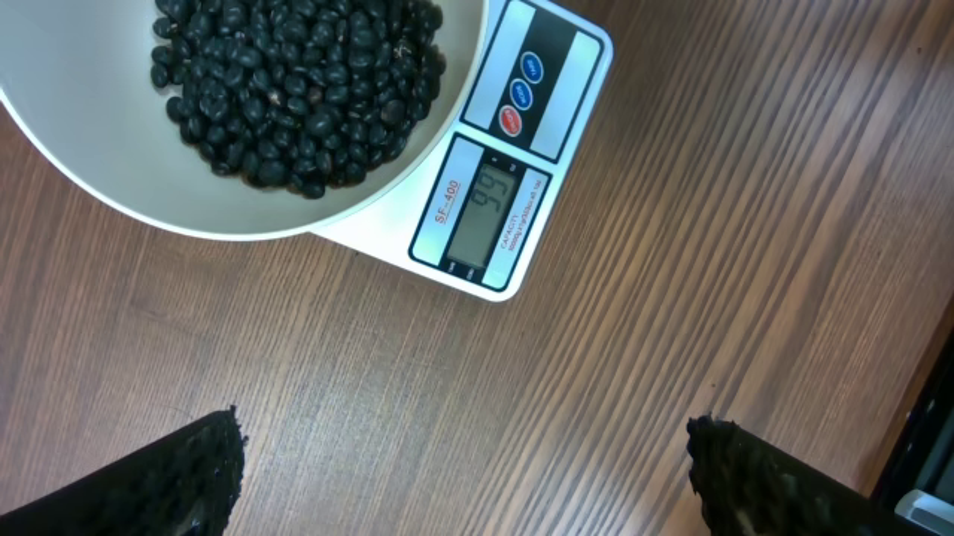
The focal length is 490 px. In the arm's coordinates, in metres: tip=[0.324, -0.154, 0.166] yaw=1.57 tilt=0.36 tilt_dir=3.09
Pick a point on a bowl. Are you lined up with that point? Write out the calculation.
Bowl: pixel (84, 103)
Spot straight below the gripper: (470, 300)
Error right in the image ≈ -0.146 m
Error up in the image ≈ 0.087 m
Image right, in the arm's axes = (cos(yaw), sin(yaw)) = (cos(1.57), sin(1.57)) = (0.001, 1.000)
Image up, in the arm's axes = (-sin(yaw), cos(yaw)) = (-1.000, 0.001)
Move = error right × image right + error up × image up = -0.146 × (0.001, 1.000) + 0.087 × (-1.000, 0.001) = (-0.087, -0.146) m
Goal = tip + move = (0.324, -0.154) + (-0.087, -0.146) = (0.237, -0.300) m
Length of the move = √((-0.087)² + (-0.146)²) = 0.170 m
Lined up (within 0.02 m)? 0.170 ≥ 0.02, so no
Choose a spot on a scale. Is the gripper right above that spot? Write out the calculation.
Scale: pixel (455, 225)
Spot straight below the gripper: (470, 300)
Error right in the image ≈ -0.008 m
Error up in the image ≈ 0.042 m
Image right, in the arm's axes = (cos(yaw), sin(yaw)) = (cos(1.57), sin(1.57)) = (0.001, 1.000)
Image up, in the arm's axes = (-sin(yaw), cos(yaw)) = (-1.000, 0.001)
Move = error right × image right + error up × image up = -0.008 × (0.001, 1.000) + 0.042 × (-1.000, 0.001) = (-0.042, -0.008) m
Goal = tip + move = (0.324, -0.154) + (-0.042, -0.008) = (0.282, -0.162) m
Length of the move = √((-0.042)² + (-0.008)²) = 0.043 m
Lined up (within 0.02 m)? 0.043 ≥ 0.02, so no
